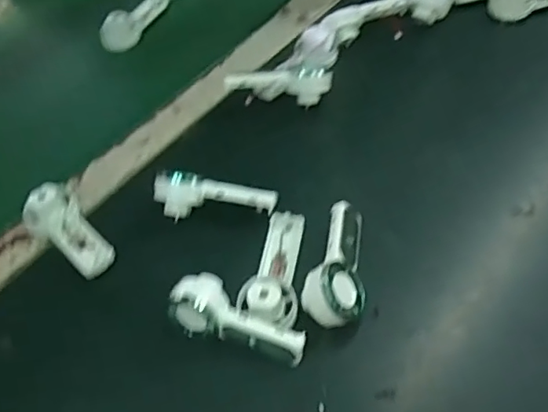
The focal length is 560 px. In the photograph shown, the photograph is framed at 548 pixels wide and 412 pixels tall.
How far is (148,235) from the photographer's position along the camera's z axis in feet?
1.381

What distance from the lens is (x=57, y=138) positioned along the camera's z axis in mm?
713

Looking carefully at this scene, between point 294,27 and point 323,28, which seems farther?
point 294,27

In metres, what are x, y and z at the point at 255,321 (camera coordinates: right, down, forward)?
(-0.012, 0.073, 0.352)

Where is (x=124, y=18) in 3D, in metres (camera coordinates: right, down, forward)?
(-0.157, -0.196, 0.587)

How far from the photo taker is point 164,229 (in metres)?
0.426

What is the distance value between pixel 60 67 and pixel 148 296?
45.6 cm

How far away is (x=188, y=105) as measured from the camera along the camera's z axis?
52.1 cm

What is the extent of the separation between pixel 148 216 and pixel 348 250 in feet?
0.504

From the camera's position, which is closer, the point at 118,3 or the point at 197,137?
the point at 197,137

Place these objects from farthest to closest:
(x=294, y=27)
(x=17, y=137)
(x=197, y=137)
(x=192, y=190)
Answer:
(x=17, y=137) > (x=294, y=27) > (x=197, y=137) > (x=192, y=190)

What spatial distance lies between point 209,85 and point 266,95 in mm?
68

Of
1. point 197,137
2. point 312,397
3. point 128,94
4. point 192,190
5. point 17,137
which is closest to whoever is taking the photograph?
point 312,397

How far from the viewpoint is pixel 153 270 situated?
41.4cm

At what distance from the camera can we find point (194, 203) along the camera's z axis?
1.387 feet

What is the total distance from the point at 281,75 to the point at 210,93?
81 mm

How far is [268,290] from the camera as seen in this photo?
0.360 meters

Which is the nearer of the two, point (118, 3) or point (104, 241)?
point (104, 241)

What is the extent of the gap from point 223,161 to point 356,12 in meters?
0.199

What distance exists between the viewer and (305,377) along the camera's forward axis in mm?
354

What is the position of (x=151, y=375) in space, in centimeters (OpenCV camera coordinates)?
(-8.1, 11.3, 37.3)

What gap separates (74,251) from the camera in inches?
16.51

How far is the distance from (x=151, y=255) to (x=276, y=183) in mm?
122
